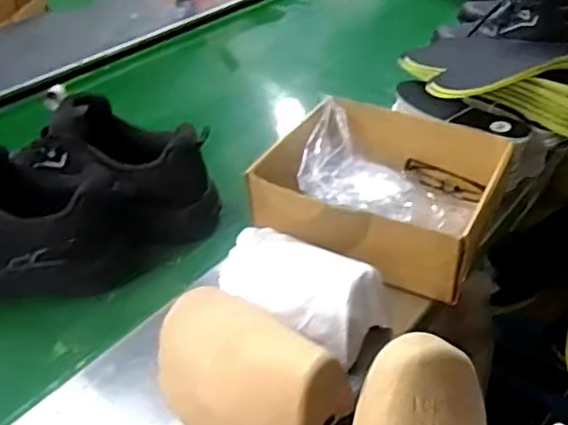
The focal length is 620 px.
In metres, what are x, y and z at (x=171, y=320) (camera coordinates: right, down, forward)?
(-0.099, 0.099, 0.604)

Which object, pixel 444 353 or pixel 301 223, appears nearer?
pixel 444 353

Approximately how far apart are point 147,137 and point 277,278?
348 mm

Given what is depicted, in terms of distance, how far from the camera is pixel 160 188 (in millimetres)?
772

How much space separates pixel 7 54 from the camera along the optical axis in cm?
137.1

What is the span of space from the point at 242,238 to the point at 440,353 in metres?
0.388

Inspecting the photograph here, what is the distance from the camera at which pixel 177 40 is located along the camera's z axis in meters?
1.304

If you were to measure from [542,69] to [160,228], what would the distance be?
0.529m

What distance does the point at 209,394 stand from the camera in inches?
21.96

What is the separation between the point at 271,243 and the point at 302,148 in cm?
15.4

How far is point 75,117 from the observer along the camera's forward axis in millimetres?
777

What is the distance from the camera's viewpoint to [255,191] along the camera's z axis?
72.4cm

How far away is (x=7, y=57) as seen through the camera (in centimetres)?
137.1

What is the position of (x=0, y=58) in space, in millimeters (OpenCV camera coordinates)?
(-565, -317, 1371)

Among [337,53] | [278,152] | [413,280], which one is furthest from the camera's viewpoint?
[337,53]

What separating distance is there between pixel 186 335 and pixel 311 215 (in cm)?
19.4

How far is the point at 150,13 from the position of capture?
1.323 m

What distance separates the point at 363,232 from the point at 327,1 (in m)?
1.214

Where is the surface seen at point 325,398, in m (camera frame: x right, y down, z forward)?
(0.036, 0.152, 0.518)

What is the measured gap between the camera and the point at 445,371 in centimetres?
37.8

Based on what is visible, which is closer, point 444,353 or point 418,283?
point 444,353

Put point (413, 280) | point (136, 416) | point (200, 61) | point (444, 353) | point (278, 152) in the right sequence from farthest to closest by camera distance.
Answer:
1. point (200, 61)
2. point (278, 152)
3. point (413, 280)
4. point (136, 416)
5. point (444, 353)

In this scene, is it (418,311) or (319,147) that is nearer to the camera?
(418,311)
